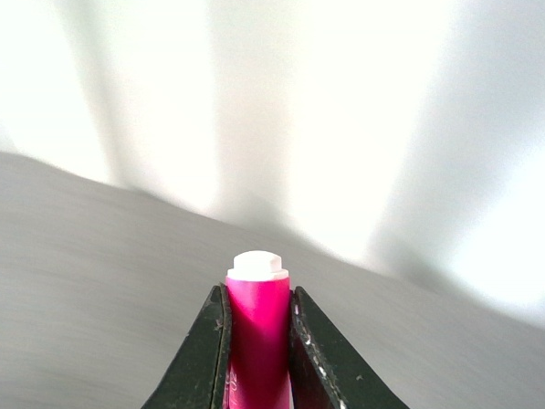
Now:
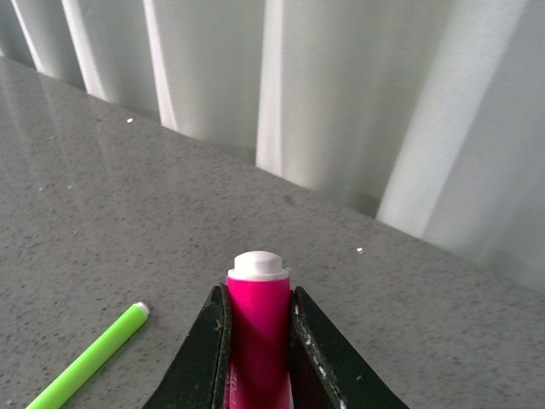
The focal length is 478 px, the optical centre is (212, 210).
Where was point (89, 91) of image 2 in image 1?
out of view
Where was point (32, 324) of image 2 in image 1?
out of view
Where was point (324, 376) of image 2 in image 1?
on the gripper
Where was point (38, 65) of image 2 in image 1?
out of view
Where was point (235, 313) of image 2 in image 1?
on the gripper
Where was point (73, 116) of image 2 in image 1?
out of view
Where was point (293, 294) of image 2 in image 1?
on the gripper
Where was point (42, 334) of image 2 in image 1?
out of view
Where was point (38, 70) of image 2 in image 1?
out of view
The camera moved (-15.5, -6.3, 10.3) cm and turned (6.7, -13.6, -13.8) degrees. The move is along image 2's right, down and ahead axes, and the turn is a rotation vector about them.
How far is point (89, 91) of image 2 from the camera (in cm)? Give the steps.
In image 1: out of view, so can't triangulate
Estimated depth ≈ 62.0 cm
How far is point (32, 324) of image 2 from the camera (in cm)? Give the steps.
In image 1: out of view, so can't triangulate
Estimated depth ≈ 33.9 cm
